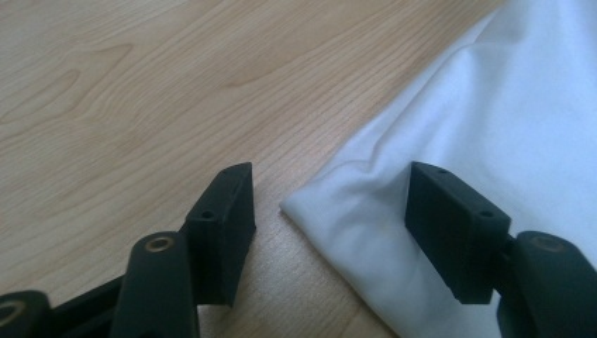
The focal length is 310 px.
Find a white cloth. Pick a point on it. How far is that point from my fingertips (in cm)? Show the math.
Where the fingertips would meet: pixel (324, 189), depth ≈ 11.4 cm
White cloth: pixel (492, 117), depth ≈ 10.9 cm
Forward = object depth − fingertip depth = 10.9 − 11.4 = -0.5 cm
Right of the fingertips ≈ 6.0 cm
Down from the fingertips ≈ -2.6 cm
Total distance = √(forward² + right² + down²) = √((-0.5)² + 6.0² + (-2.6)²) = 6.6 cm
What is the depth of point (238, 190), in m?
0.080
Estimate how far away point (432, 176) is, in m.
0.084
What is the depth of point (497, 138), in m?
0.105
